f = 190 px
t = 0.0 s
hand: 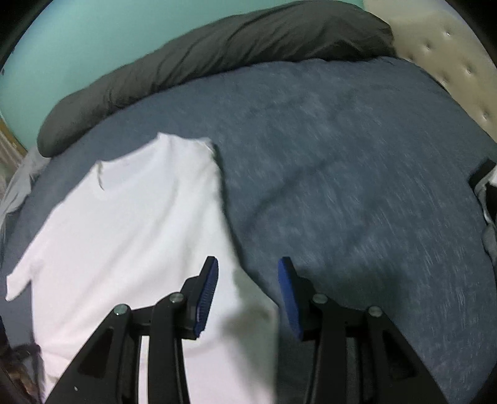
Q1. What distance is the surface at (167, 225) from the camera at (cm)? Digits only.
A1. 18.9

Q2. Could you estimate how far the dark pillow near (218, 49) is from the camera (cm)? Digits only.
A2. 42.5

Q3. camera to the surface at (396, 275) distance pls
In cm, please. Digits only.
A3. 12.4

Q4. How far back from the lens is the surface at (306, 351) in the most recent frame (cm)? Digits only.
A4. 11.4

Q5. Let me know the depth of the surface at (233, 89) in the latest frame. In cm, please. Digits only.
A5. 38.6

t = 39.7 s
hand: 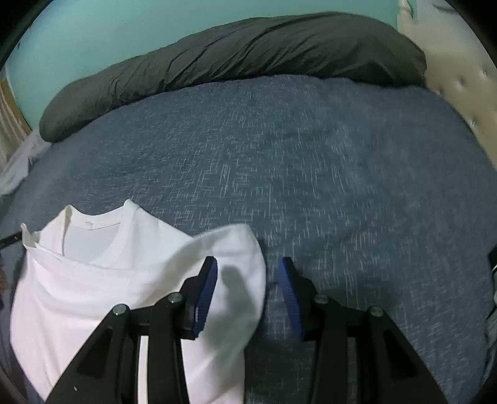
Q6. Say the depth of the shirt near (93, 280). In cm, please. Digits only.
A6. 16.5

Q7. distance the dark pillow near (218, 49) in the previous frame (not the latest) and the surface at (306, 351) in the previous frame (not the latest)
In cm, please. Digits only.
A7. 69.7

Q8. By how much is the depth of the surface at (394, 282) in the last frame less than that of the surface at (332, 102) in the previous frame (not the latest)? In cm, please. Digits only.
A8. 14.1

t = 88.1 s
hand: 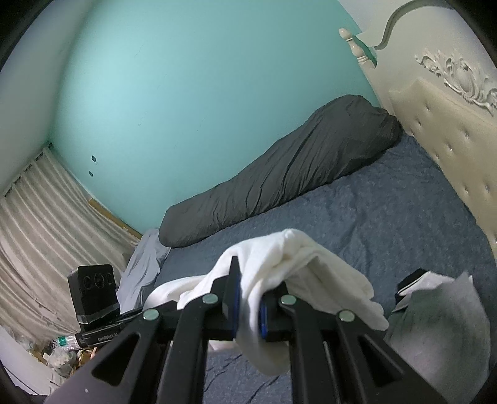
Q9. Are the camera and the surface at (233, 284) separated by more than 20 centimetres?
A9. Nope.

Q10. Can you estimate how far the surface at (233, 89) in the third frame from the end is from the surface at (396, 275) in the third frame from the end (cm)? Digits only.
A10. 46.5

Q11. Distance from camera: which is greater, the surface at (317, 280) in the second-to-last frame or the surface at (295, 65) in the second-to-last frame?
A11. surface at (295, 65) in the second-to-last frame

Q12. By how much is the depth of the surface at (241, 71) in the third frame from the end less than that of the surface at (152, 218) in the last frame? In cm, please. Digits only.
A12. 149.1

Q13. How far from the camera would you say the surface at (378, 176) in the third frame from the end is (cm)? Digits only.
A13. 18.0

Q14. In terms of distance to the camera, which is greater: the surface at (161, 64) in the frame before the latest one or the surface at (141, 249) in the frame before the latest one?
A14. surface at (161, 64) in the frame before the latest one

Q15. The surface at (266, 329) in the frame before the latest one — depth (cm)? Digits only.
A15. 13.8

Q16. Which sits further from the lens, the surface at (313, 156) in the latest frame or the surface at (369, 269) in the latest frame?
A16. surface at (313, 156) in the latest frame

